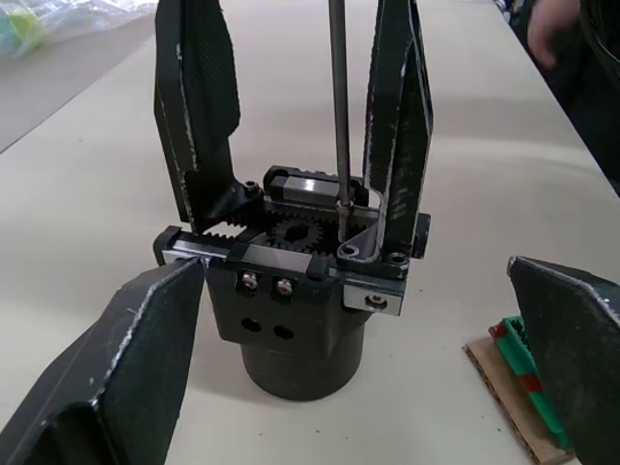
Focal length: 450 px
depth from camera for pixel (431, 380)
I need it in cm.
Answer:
About 16.8 centimeters from the camera.
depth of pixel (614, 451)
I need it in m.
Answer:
It's 0.065 meters away.
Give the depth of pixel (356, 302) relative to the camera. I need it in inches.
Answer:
The camera is 5.0 inches from pixel (356, 302).
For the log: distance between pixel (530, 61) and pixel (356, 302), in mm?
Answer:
It comes to 415 millimeters.
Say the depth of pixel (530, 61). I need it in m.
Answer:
Approximately 0.437 meters.
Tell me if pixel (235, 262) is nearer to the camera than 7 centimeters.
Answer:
no
